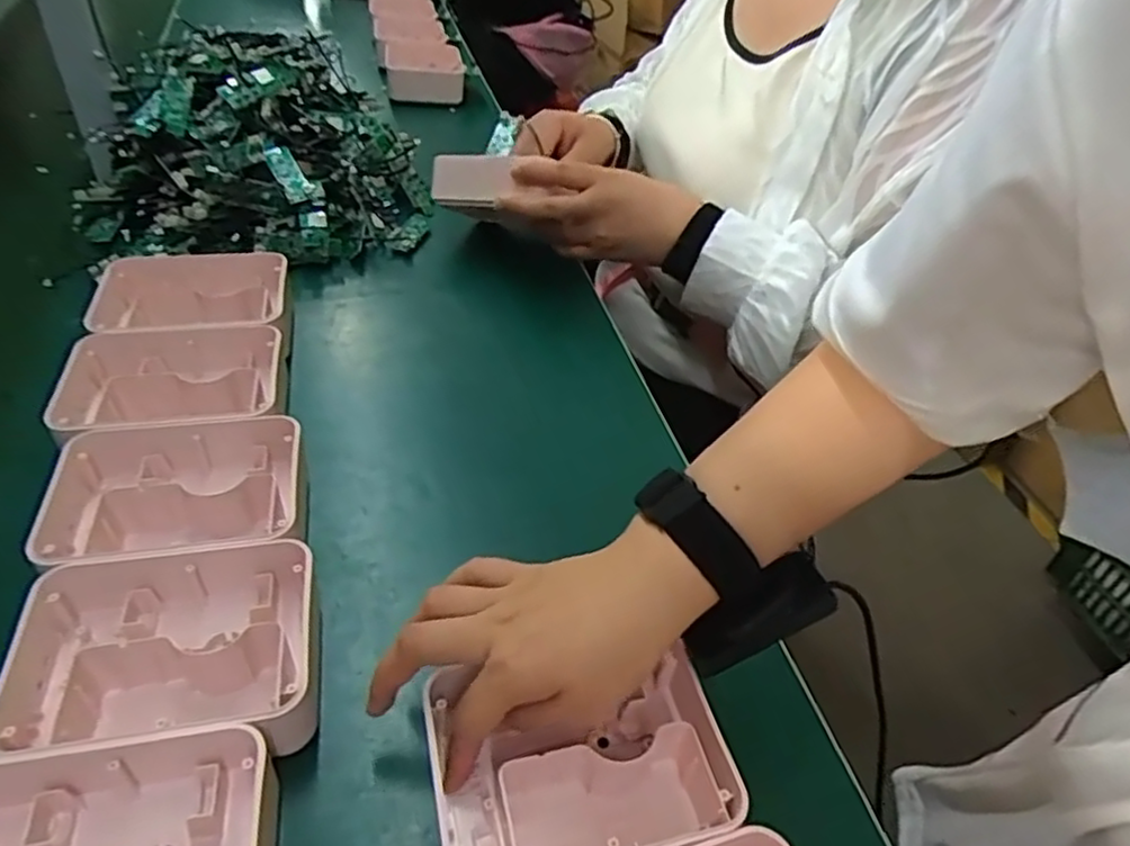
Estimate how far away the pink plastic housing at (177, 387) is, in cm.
49.6
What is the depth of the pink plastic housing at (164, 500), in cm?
43.0
